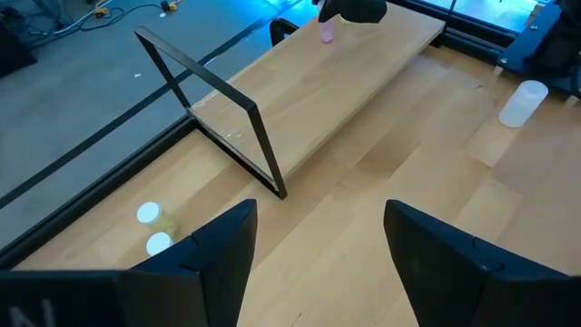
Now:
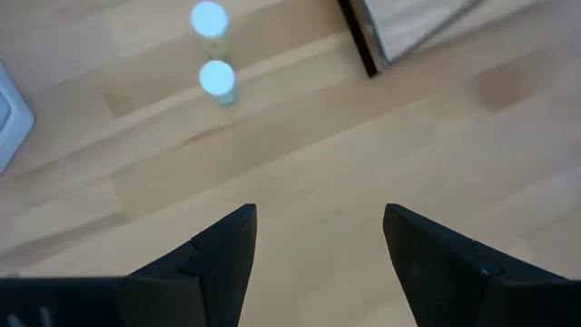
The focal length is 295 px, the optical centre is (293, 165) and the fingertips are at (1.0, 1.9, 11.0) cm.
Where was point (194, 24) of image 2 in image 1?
[138, 218]
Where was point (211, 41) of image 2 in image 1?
[151, 223]
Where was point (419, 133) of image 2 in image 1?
[338, 219]
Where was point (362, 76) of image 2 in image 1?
[277, 201]
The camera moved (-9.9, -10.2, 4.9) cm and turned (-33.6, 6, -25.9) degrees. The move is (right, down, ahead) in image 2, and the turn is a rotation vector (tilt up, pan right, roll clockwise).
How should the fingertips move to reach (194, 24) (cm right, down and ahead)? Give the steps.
Match in image 1: (138, 218)
Lens distortion: small
Corrected for the turn = (138, 218) rotated by (33.6, -6, 25.9) degrees = (103, -63)
Shift in x = 103 − 194 = -91 px
Pixels from centre = 103 − 293 = -190 px
Depth = (focal length × move right − pixels from centre × move ahead) ÷ shift = (295 × (-9.9) − (-190) × 4.9) ÷ (-91) = (-2920.5 − (-931)) ÷ (-91) = -1989.5 ÷ (-91) = 21.9 cm
Right of the camera = (x − centre x) × depth ÷ focal length = (194 − 293) × 21.9 ÷ 295 = -7.3 cm
Down from the camera = (y − centre y) × depth ÷ focal length = (24 − 165) × 21.9 ÷ 295 = -10.5 cm
From the fingertips = (right, down, depth) − fingertips = (-7.3, -10.5, 21.9) − (1.0, 1.9, 11.0) = (-8.3, -12.4, 10.9) cm
Would closing now pinch that exact spot? no
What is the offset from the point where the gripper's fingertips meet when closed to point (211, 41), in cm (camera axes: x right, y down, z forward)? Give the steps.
Match in image 1: (151, 223)
Lens distortion: small
Corrected for the turn = (151, 223) rotated by (33.6, -6, 25.9) degrees = (119, -48)
Shift in x = 119 − 211 = -92 px
Pixels from centre = 119 − 293 = -174 px
Depth = (focal length × move right − pixels from centre × move ahead) ÷ shift = (295 × (-9.9) − (-174) × 4.9) ÷ (-92) = (-2920.5 − (-852.6)) ÷ (-92) = -2067.9 ÷ (-92) = 22.5 cm
Right of the camera = (x − centre x) × depth ÷ focal length = (211 − 293) × 22.5 ÷ 295 = -6.3 cm
Down from the camera = (y − centre y) × depth ÷ focal length = (41 − 165) × 22.5 ÷ 295 = -9.5 cm
From the fingertips = (right, down, depth) − fingertips = (-6.3, -9.5, 22.5) − (1.0, 1.9, 11.0) = (-7.3, -11.4, 11.5) cm
Would closing now pinch that exact spot? no
